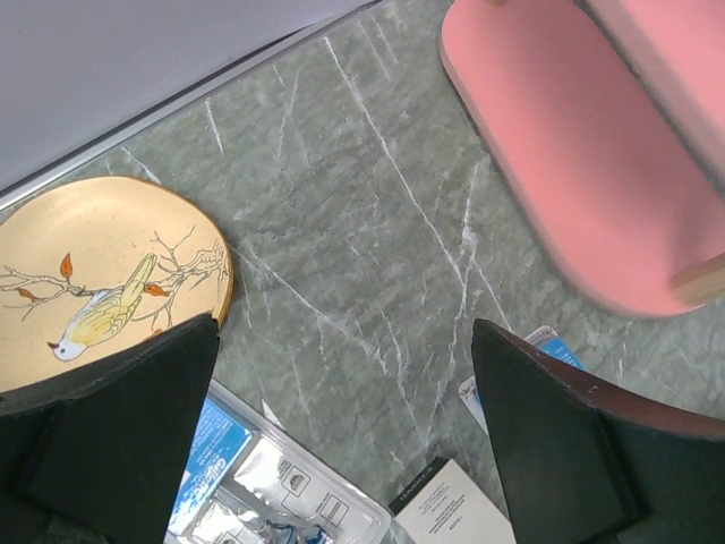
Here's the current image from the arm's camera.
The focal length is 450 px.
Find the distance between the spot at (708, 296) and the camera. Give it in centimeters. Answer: Around 35.2 cm.
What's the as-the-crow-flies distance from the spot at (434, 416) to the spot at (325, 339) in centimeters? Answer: Around 10.7 cm.
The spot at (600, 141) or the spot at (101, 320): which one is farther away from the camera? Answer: The spot at (600, 141).
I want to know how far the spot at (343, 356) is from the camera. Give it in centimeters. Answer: Around 36.4 cm.
